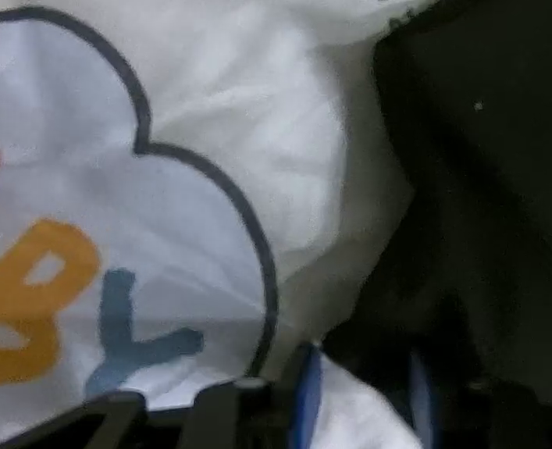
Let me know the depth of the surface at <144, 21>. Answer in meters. roughly 0.148 m
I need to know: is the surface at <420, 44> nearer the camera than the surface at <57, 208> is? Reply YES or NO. NO
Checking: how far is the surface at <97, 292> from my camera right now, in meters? roughly 0.137 m
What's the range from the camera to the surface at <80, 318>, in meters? roughly 0.135 m
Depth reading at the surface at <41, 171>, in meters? roughly 0.135 m
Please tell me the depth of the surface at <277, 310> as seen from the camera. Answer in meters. roughly 0.155 m
